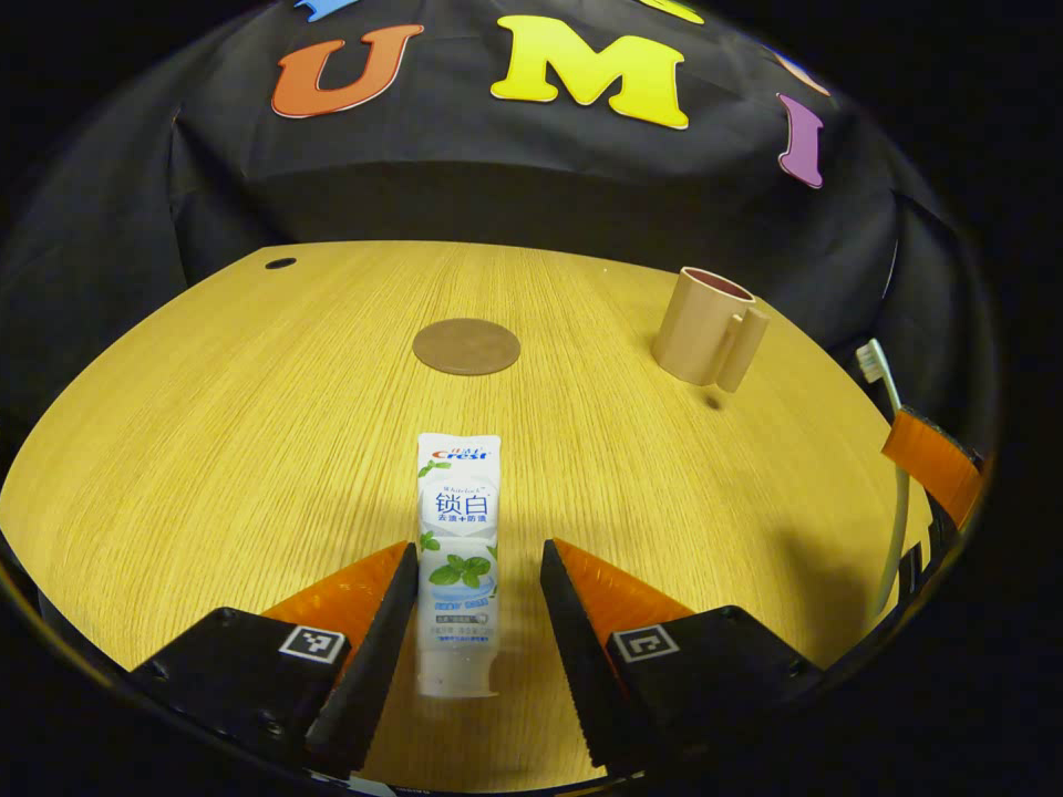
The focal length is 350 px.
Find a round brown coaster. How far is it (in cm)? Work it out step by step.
Position in the image: (466, 347)
Edge pixels: (412, 347), (519, 347)
Apparent size = 519 − 412 = 107 px
Physical size ≈ 9.2 cm
Depth = focal length × physical size ÷ apparent size = 350 × 9.2 ÷ 107 = 30.1 cm
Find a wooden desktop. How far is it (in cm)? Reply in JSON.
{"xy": [224, 444], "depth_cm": 19.0}
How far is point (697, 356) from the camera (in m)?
0.260
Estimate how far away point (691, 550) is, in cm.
15.5
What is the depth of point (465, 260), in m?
0.479
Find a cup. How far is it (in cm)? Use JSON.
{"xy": [709, 327], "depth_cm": 23.4}
